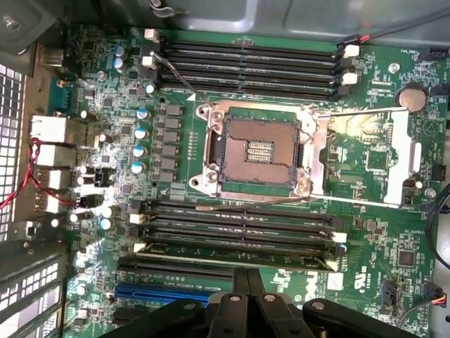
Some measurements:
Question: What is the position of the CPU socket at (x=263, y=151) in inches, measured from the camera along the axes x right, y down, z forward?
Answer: (1.2, -0.7, 8.5)

